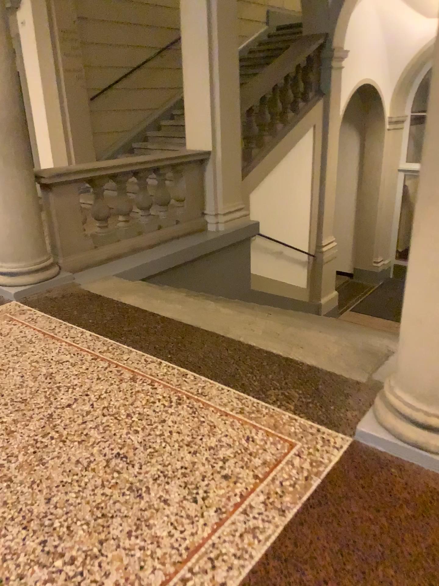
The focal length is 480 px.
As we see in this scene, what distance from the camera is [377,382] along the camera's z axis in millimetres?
2510

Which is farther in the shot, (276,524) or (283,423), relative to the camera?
(283,423)

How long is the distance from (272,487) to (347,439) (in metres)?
0.45

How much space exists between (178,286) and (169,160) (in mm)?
1285

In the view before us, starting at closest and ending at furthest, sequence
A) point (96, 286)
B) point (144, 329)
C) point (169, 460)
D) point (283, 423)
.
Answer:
point (169, 460), point (283, 423), point (144, 329), point (96, 286)

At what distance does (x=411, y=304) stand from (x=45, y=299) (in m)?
2.76

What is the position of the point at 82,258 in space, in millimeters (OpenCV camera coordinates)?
(-1223, -250, 4348)

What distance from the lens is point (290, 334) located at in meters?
3.07

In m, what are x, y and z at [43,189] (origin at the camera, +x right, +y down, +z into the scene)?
(-1.44, -0.79, 3.97)

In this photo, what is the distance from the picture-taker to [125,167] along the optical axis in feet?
14.7

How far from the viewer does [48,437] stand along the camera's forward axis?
2.19 metres

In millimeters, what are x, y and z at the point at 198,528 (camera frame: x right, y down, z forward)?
(-69, 848, 1697)

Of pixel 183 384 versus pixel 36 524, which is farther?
pixel 183 384

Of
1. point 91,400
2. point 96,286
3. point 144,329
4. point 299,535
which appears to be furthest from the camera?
point 96,286

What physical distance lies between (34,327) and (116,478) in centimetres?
165

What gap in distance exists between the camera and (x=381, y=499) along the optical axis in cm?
180

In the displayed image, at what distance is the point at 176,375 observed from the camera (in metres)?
2.65

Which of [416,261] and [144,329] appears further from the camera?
[144,329]

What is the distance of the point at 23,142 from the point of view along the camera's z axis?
3.69 metres

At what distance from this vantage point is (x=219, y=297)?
14.1 ft

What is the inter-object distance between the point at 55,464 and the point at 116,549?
1.76ft

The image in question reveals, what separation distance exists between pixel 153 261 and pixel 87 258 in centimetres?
64

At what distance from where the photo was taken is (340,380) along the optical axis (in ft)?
8.40
